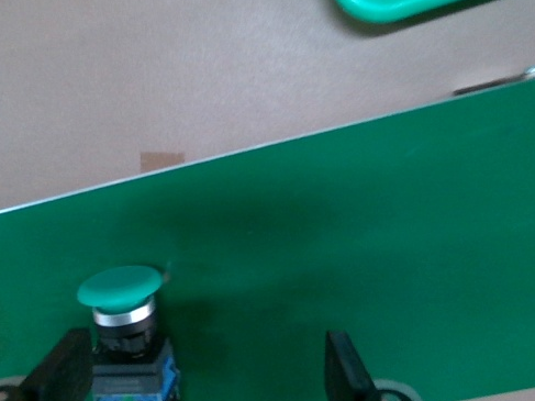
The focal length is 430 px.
Keeping the conveyor belt near x=380, y=254 visible while masking the green-capped button near x=125, y=348, from which side of the image should a card slide in: left or right?
left
Which is nearer the right edge of the frame, the conveyor belt near x=380, y=254 or the green-capped button near x=125, y=348?
the conveyor belt
If you convert top-origin pixel y to y-up coordinates using y' = height - y, which has the larger y', the conveyor belt near x=380, y=254 or the green-capped button near x=125, y=348?
the conveyor belt
